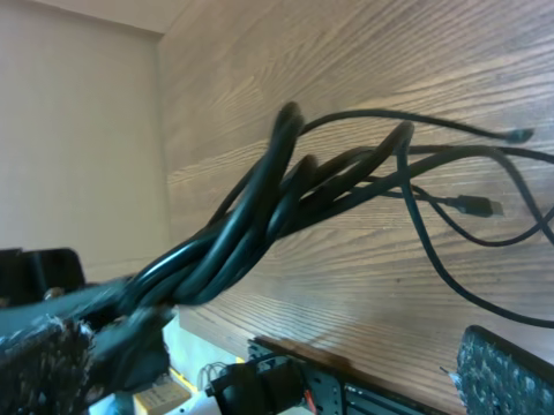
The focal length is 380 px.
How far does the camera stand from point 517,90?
33.7 cm

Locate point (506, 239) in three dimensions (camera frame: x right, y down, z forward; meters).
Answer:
(0.217, 0.030, 0.352)

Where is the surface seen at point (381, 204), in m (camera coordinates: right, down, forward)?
(0.130, -0.004, 0.467)

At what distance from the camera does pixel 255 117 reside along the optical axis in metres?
0.68

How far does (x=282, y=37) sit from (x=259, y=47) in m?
0.07

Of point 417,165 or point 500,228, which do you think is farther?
point 417,165

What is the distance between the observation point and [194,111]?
2.899 feet

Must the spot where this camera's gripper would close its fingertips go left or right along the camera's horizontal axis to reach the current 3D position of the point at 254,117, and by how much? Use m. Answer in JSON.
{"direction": "left", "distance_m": 0.041}

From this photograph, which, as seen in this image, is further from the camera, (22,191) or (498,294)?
(22,191)

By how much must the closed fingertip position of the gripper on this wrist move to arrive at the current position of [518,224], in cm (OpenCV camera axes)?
(22.3, -1.9, 24.8)

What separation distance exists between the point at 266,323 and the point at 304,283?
0.15 m

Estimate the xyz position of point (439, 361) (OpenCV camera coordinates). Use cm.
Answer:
(18.1, 17.2, 41.5)

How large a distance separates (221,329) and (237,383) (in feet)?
1.16

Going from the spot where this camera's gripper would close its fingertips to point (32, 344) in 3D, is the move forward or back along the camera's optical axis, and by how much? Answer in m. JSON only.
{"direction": "back", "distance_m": 0.018}

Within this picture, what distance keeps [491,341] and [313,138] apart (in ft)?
1.62

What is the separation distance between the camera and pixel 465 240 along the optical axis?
1.257 feet

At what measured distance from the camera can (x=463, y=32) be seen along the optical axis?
0.37 m

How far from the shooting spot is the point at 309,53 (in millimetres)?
555

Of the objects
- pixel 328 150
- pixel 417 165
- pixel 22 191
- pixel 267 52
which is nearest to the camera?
pixel 417 165

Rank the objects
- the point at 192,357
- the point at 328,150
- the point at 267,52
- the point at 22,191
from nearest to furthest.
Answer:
1. the point at 328,150
2. the point at 267,52
3. the point at 22,191
4. the point at 192,357

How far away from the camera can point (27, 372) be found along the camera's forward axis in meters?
0.07

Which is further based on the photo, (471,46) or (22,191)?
(22,191)

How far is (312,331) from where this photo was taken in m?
0.59

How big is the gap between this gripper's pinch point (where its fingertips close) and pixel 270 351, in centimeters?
58.3

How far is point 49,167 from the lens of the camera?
89.4 cm

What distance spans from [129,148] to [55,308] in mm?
976

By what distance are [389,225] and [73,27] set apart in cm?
94.7
